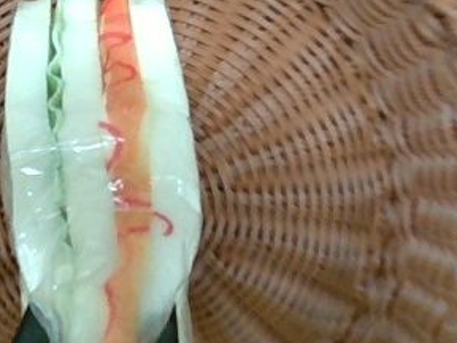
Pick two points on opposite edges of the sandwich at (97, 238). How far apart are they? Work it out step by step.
True size ≈ 4.5 cm
Opposite edges: (12, 245), (201, 231)
Size in the image = √((201 - 12)² + (245 - 231)²) = 190 px
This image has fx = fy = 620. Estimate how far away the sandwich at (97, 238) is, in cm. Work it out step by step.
Depth = focal length × true size / size in the image = 620 × 4.5 / 190 = 14.7 cm
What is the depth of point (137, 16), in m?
0.17
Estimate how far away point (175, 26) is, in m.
0.25
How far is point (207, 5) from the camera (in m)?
0.25
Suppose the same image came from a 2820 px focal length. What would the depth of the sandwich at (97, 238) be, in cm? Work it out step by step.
Depth = focal length × true size / size in the image = 2820 × 4.5 / 190 = 66.8 cm
